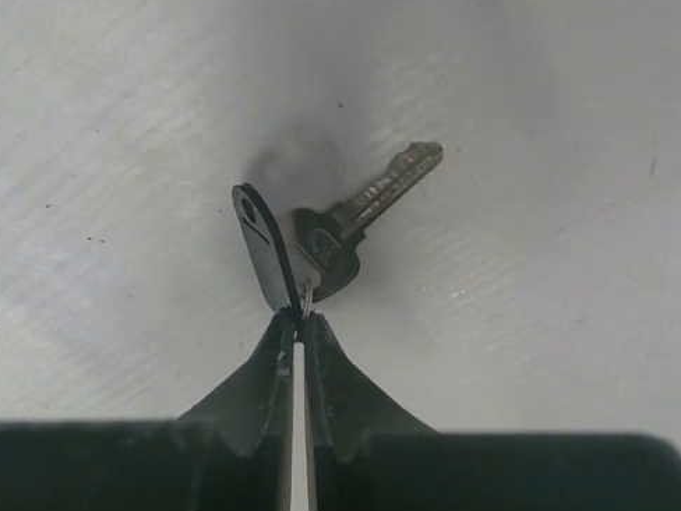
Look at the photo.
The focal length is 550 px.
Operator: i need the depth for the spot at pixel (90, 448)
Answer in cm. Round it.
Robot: I'd estimate 3 centimetres.
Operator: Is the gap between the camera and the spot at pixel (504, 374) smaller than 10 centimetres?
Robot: No.
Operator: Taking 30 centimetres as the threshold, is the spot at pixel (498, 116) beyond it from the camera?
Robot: No.
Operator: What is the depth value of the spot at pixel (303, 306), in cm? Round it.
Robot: Close to 15 centimetres.
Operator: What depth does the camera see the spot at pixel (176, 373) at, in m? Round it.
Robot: Maybe 0.17 metres.
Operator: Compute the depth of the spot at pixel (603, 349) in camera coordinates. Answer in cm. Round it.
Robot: Estimated at 17 centimetres.
